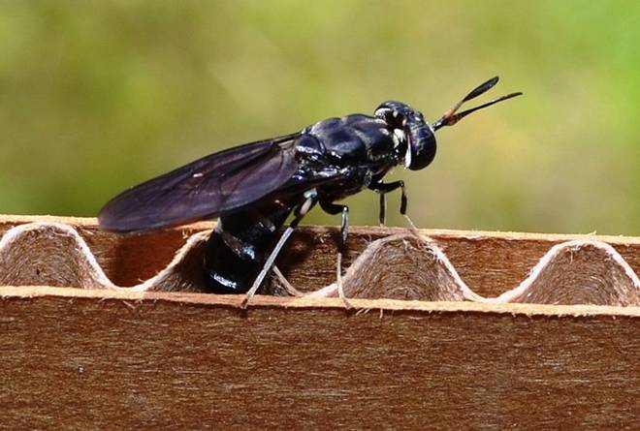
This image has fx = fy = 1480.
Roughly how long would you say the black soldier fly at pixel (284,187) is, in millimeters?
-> 20 mm
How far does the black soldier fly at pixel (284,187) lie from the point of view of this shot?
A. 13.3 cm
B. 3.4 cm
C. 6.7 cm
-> C
